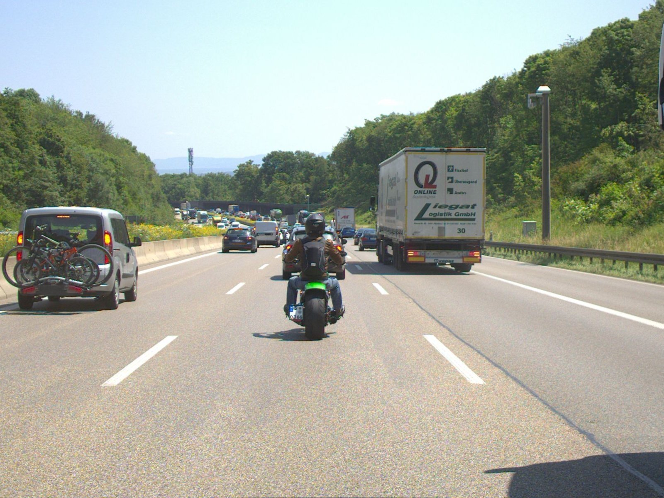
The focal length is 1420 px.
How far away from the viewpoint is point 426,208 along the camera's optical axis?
4426 cm

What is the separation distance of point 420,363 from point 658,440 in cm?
566

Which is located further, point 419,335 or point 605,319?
point 605,319

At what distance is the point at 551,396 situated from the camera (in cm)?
1287

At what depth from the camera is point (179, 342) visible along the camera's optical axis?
1853 cm

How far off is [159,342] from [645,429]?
899 centimetres

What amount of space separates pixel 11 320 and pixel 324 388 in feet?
34.9

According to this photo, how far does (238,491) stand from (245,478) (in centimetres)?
28

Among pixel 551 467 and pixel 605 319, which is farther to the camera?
pixel 605 319

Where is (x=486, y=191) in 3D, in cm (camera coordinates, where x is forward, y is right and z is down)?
(4425, 481, -177)

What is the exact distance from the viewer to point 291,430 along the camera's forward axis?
10705mm

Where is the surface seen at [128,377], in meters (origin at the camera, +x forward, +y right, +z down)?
(14.33, -2.05, 1.28)

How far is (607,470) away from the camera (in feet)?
29.3

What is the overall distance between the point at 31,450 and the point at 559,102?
209 feet

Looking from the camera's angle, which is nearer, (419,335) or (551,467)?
(551,467)

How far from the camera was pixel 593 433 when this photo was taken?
416 inches

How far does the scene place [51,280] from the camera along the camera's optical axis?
2335 centimetres

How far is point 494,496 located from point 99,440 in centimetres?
338

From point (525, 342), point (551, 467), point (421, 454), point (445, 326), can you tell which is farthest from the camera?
point (445, 326)

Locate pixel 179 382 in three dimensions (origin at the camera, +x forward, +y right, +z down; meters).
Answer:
(13.89, -1.49, 1.29)

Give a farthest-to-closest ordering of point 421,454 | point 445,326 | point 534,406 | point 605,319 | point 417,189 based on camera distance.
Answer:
point 417,189
point 605,319
point 445,326
point 534,406
point 421,454

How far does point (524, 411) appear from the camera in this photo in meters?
11.7

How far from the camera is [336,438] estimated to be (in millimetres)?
10289
